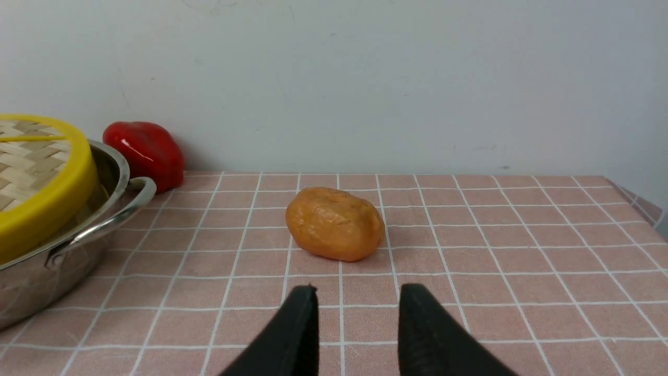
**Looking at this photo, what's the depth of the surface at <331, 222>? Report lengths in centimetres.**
About 36.4 centimetres.

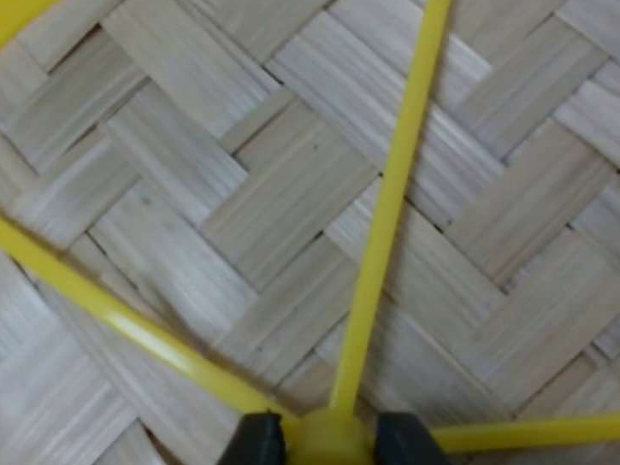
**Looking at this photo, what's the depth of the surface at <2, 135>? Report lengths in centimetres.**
About 14.7 centimetres.

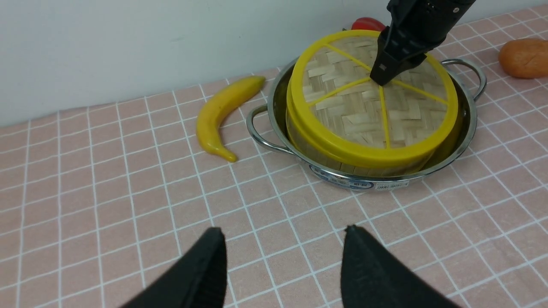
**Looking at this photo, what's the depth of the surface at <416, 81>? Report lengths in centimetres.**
About 51.1 centimetres.

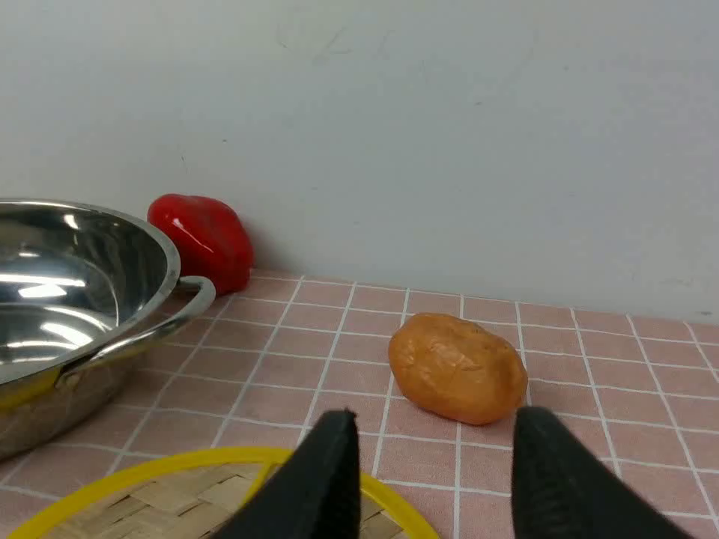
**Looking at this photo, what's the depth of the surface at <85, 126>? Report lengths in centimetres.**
About 54.7 centimetres.

